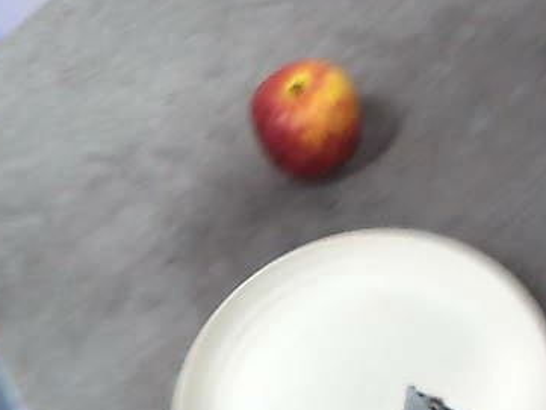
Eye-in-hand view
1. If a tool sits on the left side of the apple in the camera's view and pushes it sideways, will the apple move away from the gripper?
Yes
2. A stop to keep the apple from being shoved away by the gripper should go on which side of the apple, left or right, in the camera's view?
Right
